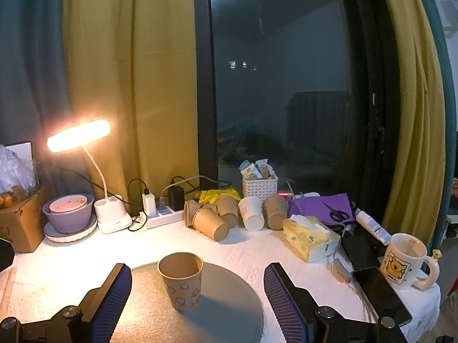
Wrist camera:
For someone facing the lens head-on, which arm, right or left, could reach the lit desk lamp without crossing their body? Right
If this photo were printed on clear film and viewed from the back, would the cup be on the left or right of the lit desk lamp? Left
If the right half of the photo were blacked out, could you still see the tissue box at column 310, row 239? No
